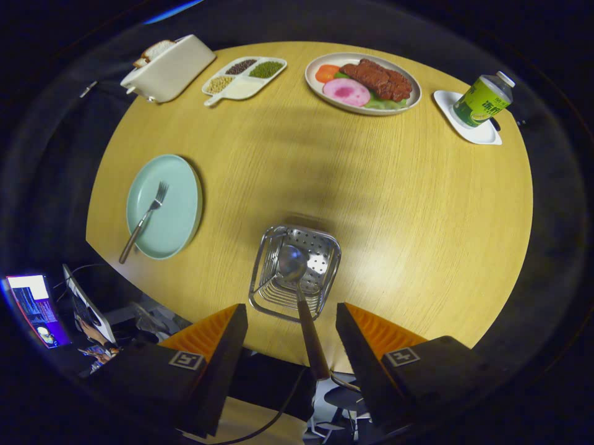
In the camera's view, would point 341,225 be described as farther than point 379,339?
Yes

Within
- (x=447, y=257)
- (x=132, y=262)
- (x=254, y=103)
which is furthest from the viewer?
(x=132, y=262)

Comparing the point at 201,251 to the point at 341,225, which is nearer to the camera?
the point at 341,225

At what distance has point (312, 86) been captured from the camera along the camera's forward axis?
0.261 meters

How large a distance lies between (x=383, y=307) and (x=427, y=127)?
0.335 meters

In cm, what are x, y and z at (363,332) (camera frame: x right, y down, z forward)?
(3.8, 7.0, 9.3)

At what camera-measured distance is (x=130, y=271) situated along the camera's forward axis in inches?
13.82

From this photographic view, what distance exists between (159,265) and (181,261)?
6.8 cm

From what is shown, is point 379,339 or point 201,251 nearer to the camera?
point 379,339

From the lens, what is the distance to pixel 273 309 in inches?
11.40

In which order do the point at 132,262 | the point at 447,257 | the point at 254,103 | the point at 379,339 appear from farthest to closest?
the point at 132,262 > the point at 254,103 > the point at 447,257 > the point at 379,339

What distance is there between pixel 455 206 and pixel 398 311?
0.203 meters

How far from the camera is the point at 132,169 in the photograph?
35.4cm

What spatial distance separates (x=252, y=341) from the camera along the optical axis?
298mm

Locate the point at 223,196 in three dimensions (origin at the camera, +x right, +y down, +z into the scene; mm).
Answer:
(-117, -49, 306)

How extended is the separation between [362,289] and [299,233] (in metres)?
0.130

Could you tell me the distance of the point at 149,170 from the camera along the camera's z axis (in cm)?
31.1

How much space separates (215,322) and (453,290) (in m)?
0.335

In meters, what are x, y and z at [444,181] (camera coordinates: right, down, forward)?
(0.225, -0.075, 0.244)

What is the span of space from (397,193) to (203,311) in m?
0.393

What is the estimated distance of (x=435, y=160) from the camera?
0.246 m

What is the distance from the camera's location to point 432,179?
0.248m

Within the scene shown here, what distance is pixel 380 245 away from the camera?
0.262 metres
